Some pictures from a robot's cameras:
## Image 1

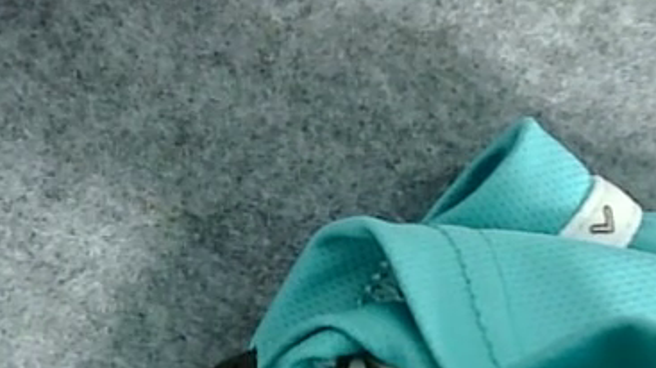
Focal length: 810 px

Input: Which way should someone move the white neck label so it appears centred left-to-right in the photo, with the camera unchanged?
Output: left
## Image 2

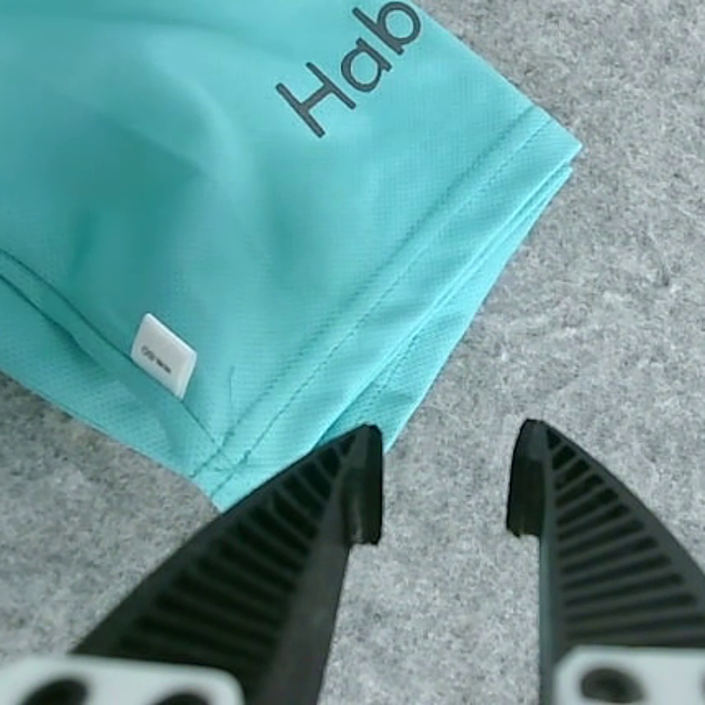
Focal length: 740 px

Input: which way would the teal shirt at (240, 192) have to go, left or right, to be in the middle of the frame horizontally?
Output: right
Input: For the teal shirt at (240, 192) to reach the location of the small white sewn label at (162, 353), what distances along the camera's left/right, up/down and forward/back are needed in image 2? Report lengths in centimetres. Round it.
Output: 1 cm to the left; 4 cm down; 1 cm back
